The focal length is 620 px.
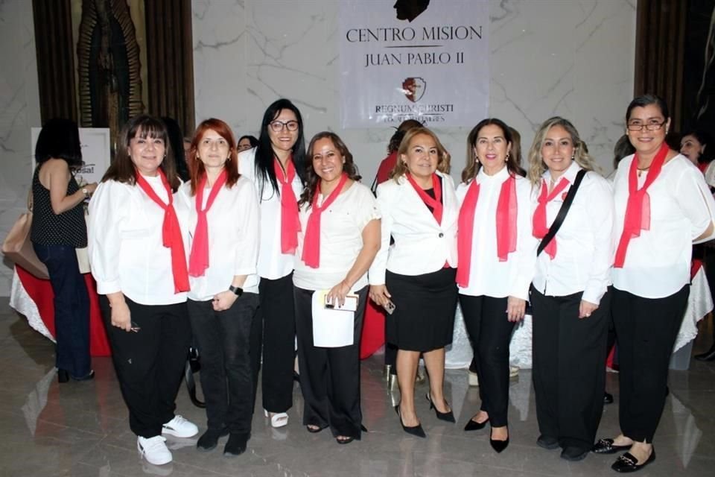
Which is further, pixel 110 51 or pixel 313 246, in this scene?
pixel 110 51

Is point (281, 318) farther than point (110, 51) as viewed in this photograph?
No

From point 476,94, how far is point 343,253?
367 centimetres

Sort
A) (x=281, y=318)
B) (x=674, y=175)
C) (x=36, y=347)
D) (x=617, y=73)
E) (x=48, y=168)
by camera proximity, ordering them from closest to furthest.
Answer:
(x=674, y=175)
(x=281, y=318)
(x=48, y=168)
(x=36, y=347)
(x=617, y=73)

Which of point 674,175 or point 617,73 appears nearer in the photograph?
point 674,175

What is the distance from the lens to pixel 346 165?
3.16 metres

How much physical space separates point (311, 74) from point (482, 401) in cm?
402

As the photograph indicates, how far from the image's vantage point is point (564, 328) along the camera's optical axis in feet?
9.65

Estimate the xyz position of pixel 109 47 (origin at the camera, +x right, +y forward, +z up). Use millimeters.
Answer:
(-2540, 6383, 1954)

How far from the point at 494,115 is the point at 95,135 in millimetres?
3931

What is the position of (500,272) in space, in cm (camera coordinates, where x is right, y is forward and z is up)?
(69, 301, -16)

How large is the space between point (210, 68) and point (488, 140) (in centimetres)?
416

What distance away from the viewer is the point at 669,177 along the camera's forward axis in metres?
2.76

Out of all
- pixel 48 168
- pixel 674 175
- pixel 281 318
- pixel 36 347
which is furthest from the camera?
pixel 36 347

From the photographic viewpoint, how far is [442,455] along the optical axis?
3.11 m

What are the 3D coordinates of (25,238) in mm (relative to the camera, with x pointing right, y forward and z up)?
(-2226, 4188, 2)

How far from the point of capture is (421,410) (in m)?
3.65

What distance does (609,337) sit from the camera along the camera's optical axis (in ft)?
12.6

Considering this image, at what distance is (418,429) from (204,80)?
4.46 m

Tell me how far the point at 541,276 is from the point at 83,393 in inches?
115

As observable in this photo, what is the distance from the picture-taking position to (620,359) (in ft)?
9.98

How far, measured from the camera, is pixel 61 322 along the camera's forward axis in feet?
13.6

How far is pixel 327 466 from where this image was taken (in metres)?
3.01
